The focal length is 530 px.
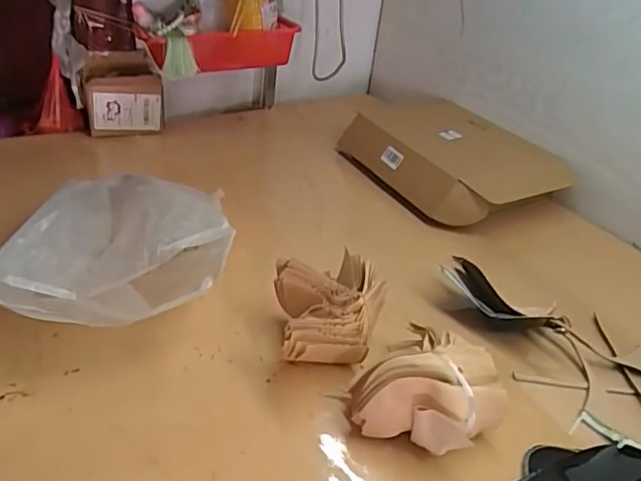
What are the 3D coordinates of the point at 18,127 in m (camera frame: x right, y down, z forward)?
(-0.645, -0.242, 1.136)

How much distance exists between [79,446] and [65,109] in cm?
85.1

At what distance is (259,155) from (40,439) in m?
0.781

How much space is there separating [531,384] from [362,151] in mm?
642

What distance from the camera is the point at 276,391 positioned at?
1.993 ft

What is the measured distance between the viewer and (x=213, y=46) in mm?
1013

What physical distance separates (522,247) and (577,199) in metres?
0.148

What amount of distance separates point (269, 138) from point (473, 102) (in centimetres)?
48.1

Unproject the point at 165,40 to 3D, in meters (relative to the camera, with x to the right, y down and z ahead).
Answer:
(-0.273, -0.353, 0.941)

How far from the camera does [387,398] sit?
539 mm

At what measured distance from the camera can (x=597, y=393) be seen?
65.1cm

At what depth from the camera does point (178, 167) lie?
109.6 centimetres

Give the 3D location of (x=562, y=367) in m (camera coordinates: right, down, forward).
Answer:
(0.317, 0.166, 0.703)

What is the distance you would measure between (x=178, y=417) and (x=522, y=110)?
912 mm

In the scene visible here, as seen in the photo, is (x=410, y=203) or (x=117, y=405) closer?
(x=117, y=405)

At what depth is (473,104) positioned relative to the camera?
1246mm

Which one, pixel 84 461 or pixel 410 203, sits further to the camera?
pixel 410 203

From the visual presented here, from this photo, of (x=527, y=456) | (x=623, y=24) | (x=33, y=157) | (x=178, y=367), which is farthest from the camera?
(x=33, y=157)

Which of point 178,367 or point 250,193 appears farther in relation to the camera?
point 250,193

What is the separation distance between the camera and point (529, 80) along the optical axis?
1.085 meters

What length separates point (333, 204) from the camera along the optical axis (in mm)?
1075

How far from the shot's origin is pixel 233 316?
2.302ft

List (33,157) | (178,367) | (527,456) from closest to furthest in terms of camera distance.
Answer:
1. (527,456)
2. (178,367)
3. (33,157)
